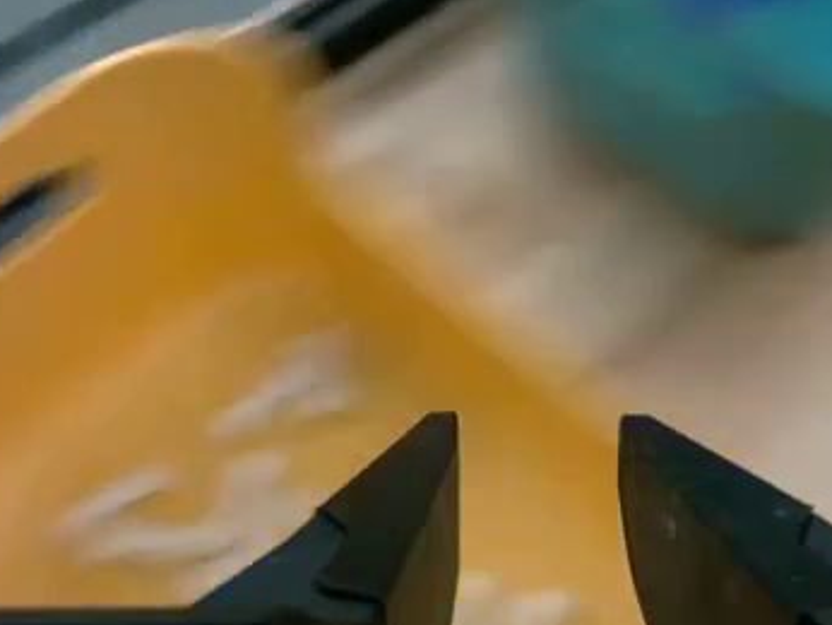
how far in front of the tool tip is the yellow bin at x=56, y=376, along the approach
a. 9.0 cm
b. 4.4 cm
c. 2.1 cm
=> a.
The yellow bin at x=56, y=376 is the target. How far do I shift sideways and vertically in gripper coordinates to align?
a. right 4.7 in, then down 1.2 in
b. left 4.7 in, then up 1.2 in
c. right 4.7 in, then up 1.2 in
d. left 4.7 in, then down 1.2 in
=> d.
